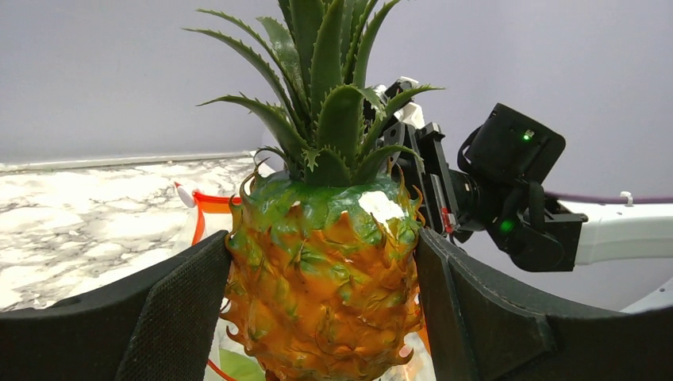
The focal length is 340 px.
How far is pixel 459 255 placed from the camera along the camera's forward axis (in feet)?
0.383

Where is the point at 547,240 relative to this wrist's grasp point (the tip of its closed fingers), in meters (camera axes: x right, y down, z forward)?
(0.201, 0.024, 0.170)

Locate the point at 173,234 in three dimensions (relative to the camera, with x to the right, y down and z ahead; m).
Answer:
(-0.262, 0.063, 0.540)

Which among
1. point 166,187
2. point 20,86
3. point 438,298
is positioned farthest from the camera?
point 166,187

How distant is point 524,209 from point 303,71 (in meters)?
0.288

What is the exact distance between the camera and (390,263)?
0.124m

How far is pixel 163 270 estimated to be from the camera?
0.103m

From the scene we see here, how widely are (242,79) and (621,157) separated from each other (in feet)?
2.545

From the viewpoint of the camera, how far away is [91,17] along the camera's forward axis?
0.489 meters

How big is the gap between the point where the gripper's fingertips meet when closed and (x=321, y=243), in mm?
32

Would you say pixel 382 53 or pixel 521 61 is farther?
pixel 382 53

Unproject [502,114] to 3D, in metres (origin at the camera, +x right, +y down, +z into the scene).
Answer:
(0.149, -0.073, 0.312)

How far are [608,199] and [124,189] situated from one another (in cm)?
67.9

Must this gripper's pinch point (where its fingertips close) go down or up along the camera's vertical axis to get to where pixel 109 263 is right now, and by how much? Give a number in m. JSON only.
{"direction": "down", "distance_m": 0.071}

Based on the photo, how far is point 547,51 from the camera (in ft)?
2.087

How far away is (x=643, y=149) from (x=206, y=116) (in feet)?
2.793

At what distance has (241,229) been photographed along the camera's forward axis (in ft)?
0.429

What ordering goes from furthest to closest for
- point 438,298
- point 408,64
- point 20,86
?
point 408,64 > point 20,86 > point 438,298

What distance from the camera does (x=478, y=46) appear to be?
69.3 cm

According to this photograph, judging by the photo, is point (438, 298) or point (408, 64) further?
point (408, 64)

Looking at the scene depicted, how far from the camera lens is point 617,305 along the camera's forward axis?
0.648 metres

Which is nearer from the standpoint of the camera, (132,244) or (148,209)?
(132,244)

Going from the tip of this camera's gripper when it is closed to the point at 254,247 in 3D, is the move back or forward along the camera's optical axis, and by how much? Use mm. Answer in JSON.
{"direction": "back", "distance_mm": 24}

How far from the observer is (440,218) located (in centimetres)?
25.7

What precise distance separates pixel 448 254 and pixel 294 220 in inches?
2.15

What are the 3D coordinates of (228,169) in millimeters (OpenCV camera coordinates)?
(-261, -59, 809)

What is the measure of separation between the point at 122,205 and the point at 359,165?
0.541 m
